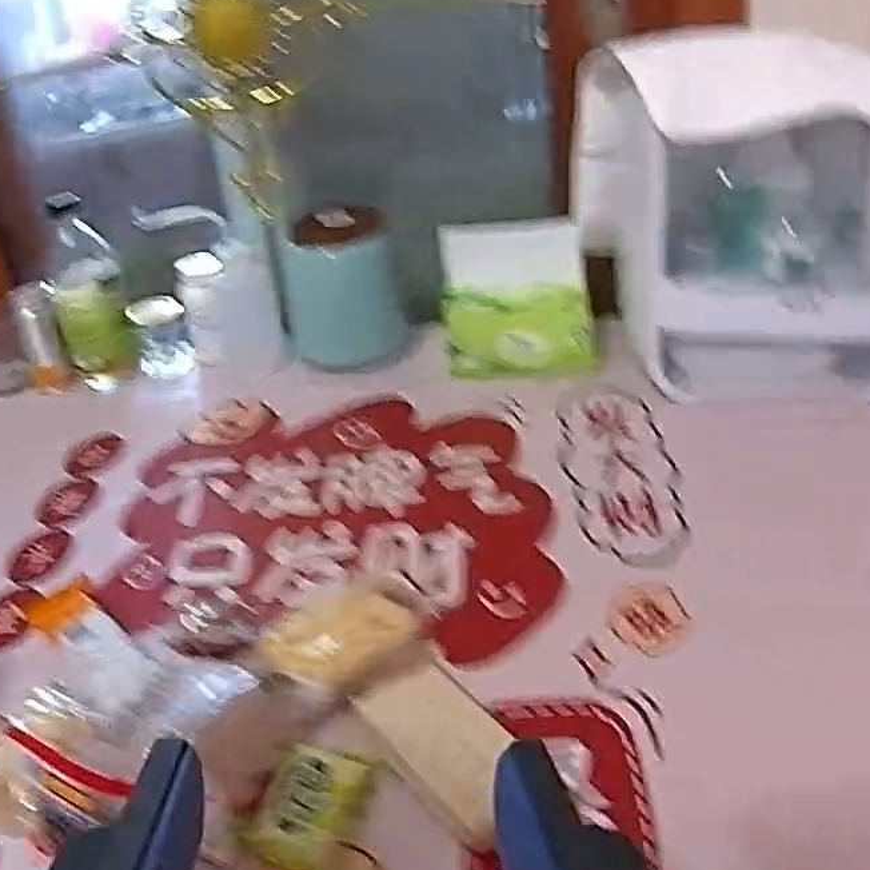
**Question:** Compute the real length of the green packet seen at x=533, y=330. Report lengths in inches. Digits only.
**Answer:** 5.0

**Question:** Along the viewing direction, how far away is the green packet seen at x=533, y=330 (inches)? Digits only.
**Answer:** 26.3

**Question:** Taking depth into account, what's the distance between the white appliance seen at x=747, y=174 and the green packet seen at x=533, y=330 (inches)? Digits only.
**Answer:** 9.1

